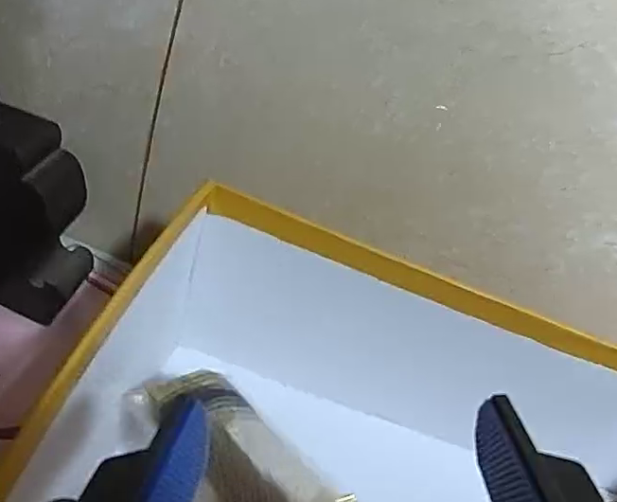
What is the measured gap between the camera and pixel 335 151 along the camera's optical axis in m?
0.319

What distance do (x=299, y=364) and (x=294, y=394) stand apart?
2.5cm

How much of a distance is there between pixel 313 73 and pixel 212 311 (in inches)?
5.49

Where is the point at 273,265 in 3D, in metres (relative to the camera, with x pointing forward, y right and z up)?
(0.290, -0.018, -0.007)

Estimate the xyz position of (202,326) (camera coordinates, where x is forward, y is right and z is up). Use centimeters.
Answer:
(32.6, -6.0, -4.3)

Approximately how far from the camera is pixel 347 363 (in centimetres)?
31.6

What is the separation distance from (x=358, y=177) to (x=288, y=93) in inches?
2.41

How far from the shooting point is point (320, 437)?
0.320 metres

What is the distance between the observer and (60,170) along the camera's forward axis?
0.929 ft

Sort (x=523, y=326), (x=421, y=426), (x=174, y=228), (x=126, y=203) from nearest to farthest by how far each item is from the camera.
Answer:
1. (x=174, y=228)
2. (x=523, y=326)
3. (x=421, y=426)
4. (x=126, y=203)

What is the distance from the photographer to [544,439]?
1.046 feet

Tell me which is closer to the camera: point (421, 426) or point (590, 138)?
point (590, 138)

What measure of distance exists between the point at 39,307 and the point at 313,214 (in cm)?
17.3

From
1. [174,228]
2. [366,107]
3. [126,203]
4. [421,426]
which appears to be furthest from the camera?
[126,203]

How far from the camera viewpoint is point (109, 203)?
0.371 metres

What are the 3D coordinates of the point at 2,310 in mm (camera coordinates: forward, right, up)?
(320, -188, -36)

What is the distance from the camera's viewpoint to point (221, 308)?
1.034ft

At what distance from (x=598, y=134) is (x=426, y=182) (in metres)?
0.099

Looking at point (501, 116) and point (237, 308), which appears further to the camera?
point (237, 308)

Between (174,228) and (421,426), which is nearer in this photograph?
(174,228)

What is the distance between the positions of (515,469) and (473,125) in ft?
0.758

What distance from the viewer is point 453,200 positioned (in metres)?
0.319

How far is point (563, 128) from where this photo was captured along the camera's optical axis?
0.922 ft
